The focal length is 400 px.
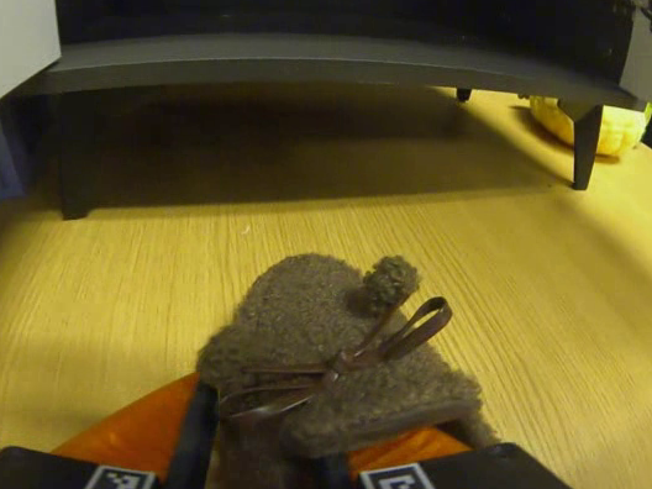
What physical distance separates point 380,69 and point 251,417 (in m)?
0.20

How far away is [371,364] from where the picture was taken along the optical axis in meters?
0.13

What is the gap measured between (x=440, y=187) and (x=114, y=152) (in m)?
0.30

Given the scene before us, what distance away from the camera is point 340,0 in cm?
40.3

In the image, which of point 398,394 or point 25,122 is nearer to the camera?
point 398,394

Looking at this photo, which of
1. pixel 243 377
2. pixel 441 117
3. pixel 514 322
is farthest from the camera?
pixel 441 117

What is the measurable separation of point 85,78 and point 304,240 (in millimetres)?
179

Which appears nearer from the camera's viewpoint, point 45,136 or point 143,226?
point 143,226

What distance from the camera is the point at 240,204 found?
290 millimetres

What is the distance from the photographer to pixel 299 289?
0.17 m

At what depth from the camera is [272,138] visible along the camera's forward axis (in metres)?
0.37

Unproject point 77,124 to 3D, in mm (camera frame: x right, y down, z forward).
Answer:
(-165, -88, 214)

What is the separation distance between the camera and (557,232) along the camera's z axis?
30.4 cm

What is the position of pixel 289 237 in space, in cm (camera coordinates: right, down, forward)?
(-2.5, -0.5, 26.9)

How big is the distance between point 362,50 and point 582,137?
10.30 inches

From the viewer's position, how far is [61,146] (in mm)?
216

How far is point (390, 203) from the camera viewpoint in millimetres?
311

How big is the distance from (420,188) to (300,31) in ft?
0.58

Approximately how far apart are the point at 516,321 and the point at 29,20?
33.6 centimetres

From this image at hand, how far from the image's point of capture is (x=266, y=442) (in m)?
0.11

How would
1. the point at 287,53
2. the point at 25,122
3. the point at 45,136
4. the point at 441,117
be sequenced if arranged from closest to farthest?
the point at 287,53, the point at 25,122, the point at 45,136, the point at 441,117

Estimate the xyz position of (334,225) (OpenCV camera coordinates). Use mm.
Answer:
(6, -15, 283)
